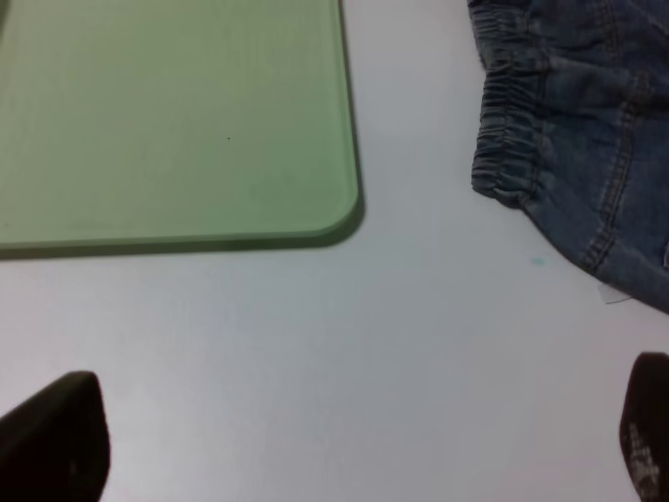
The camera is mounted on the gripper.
depth of the surface at (152, 225)

The depth is 401 millimetres.

Along the viewing direction, how far away is the surface at (120, 74)?

Roughly 461 millimetres.

Judging from the image, how far is the surface at (340, 219) from the surface at (289, 404)?

That's roughly 119 millimetres.

Find the distance between the surface at (307, 472) and the camera.

334 millimetres, roughly.

Please tell me the depth of the surface at (440, 464) as seen from the camera.

That's 339 millimetres.

Please estimate how far the surface at (120, 74) lies from the surface at (152, 225).

About 132 millimetres apart.

Estimate the distance from the camera to the surface at (340, 219).

The camera is 401 millimetres from the surface at (340, 219).

